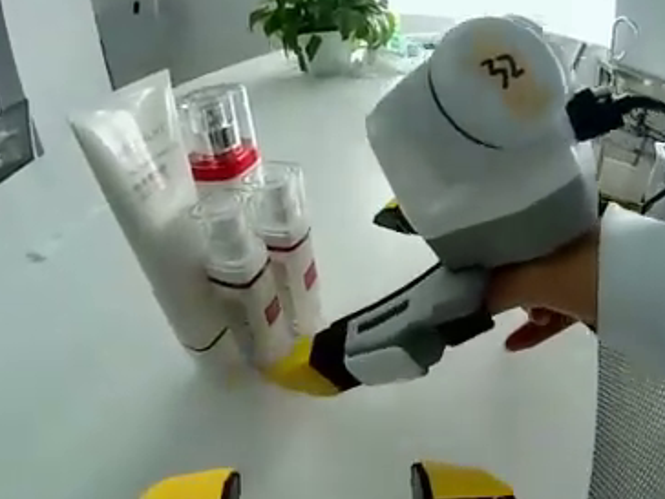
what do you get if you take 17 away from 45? 45 minus 17 is 28.
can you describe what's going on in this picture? a few white cosmetic-looking containers stand together on a white table, and someone's arm reaches in from the right with a handheld gripper device that has a yellow tip. two more yellow tips show at the bottom edge, and there's a leafy green plant in the background.
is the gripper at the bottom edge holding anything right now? no, it's open and empty
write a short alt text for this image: a handheld gripper with a yellow tip reaches toward a cluster of white bottles and a tube on a white table.
How much distance separates the camera from the potted plant at (327, 13) in cm? Return JSON. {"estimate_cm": 85.7}
